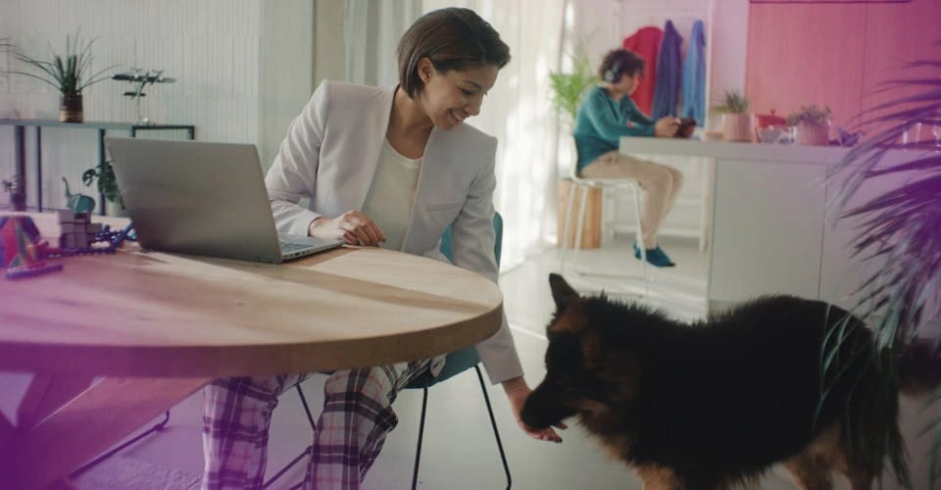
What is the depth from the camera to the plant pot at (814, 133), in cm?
391.2
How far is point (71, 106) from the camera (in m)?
4.039
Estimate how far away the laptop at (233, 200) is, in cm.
135.0
